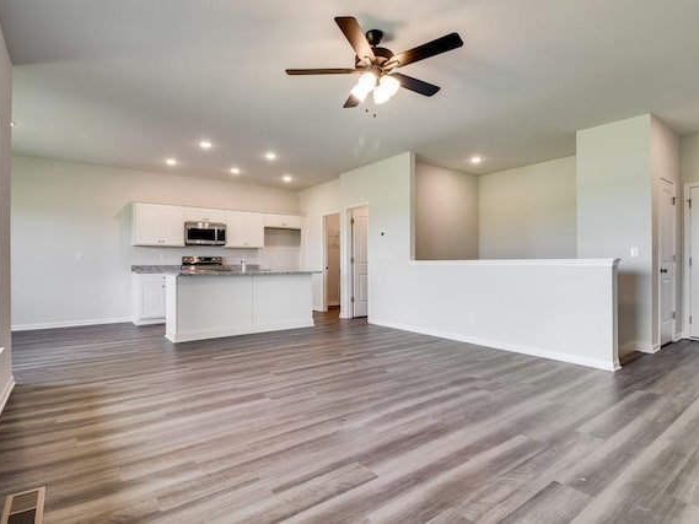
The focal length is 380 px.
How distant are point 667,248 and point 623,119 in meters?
1.68

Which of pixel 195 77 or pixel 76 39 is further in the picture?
pixel 195 77

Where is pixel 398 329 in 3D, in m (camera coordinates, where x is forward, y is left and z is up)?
(5.81, -0.74, -1.03)

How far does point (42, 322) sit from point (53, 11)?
202 inches

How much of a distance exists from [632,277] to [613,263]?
1020mm

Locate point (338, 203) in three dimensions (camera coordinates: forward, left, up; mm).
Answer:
(7567, 231, 1179)

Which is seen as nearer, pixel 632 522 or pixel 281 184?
pixel 632 522

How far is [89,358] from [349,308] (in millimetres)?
4119

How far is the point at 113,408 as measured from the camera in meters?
2.67

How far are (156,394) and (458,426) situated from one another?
7.46 ft

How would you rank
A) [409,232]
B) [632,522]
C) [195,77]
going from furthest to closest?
[409,232], [195,77], [632,522]

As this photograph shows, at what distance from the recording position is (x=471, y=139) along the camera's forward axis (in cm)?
519

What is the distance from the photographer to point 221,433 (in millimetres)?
2293

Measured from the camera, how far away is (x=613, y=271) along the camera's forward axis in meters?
3.77

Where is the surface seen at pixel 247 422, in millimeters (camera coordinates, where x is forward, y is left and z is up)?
(2449, 667, -1047)

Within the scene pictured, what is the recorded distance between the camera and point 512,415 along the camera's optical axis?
259 cm

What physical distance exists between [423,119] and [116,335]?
5.04m

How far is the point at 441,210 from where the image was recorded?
684 centimetres

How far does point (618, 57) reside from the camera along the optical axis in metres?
3.09

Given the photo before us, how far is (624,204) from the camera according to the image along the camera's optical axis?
176 inches

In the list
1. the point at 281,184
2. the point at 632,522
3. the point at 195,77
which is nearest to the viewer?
the point at 632,522

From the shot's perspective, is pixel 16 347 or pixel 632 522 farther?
pixel 16 347

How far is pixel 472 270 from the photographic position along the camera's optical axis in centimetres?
500
